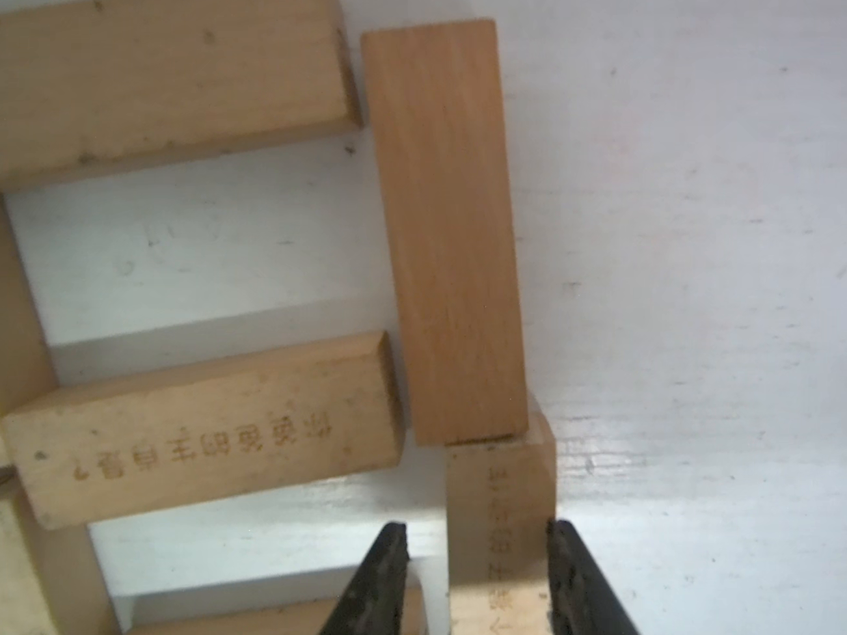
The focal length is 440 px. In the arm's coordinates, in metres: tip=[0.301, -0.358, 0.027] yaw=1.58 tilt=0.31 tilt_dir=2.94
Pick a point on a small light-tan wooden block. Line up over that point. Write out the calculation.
Small light-tan wooden block: pixel (203, 68)
Going straight down, the gripper lands at: (483, 545)
Offset right in the image: about -0.048 m
Offset up in the image: about 0.090 m
Image right, in the arm's axes = (cos(yaw), sin(yaw)) = (cos(1.58), sin(1.58)) = (-0.009, 1.000)
Image up, in the arm's axes = (-sin(yaw), cos(yaw)) = (-1.000, -0.009)
Move = offset right * image right + offset up * image up = -0.048 * (-0.009, 1.000) + 0.090 * (-1.000, -0.009) = (-0.090, -0.049) m
Target = tip + move = (0.301, -0.358) + (-0.090, -0.049) = (0.211, -0.407) m
Distance to move = sqrt((-0.090)^2 + (-0.049)^2) = 0.102 m
Lined up before moving (within 0.02 m)? 0.102 >= 0.02, so no
